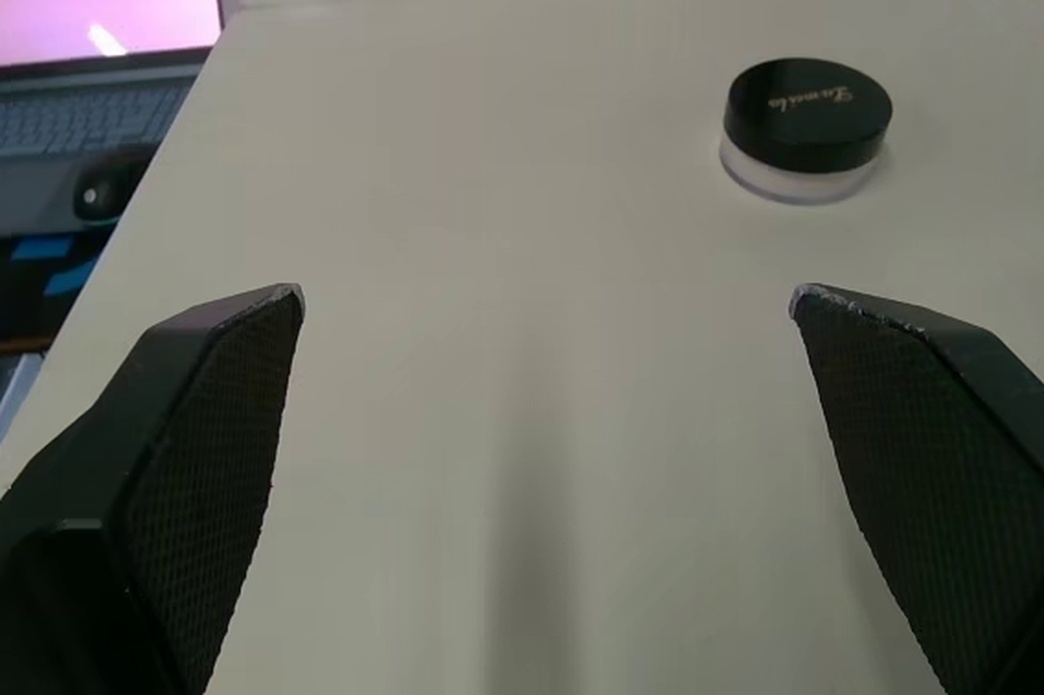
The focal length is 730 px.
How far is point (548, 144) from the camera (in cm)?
27.8
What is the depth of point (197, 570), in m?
0.067
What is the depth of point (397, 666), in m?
0.151
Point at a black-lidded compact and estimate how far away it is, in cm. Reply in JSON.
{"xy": [805, 120], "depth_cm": 23.7}
